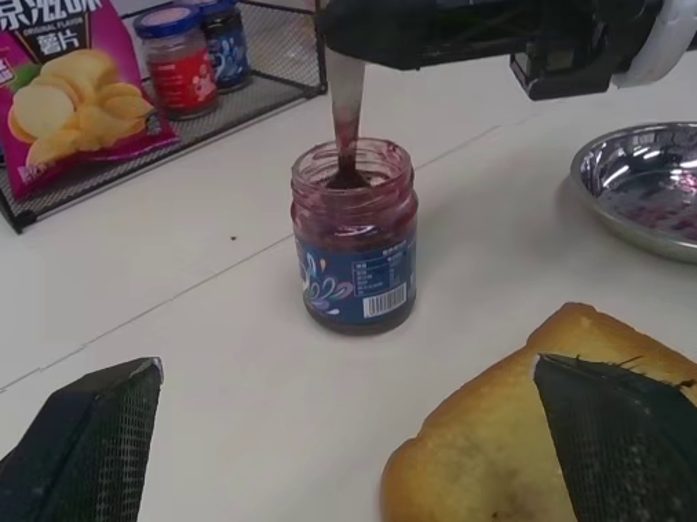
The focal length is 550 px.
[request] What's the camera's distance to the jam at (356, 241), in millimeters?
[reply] Around 231 millimeters.
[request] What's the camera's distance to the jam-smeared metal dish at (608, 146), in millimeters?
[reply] Around 335 millimeters.
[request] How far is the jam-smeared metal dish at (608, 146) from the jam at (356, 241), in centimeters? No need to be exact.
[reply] Around 21 centimeters.
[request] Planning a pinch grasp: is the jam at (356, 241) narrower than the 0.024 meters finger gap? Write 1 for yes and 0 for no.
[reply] 0
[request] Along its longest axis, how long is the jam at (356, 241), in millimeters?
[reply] Around 86 millimeters.
